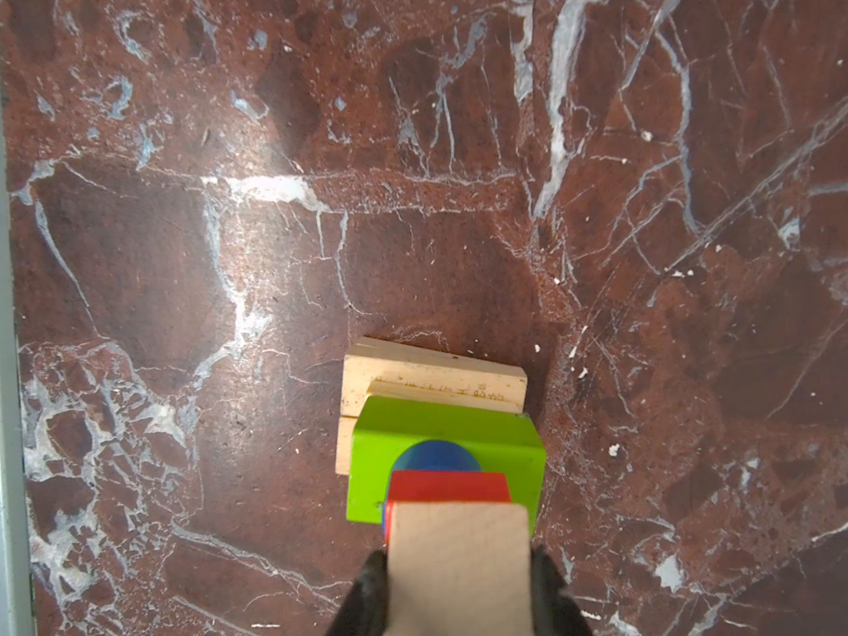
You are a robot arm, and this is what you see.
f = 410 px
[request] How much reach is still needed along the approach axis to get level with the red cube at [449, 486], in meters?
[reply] It's 0.012 meters.
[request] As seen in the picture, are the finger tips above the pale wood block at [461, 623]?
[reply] Yes.
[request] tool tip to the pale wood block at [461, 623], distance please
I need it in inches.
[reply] That's about 0.5 inches.
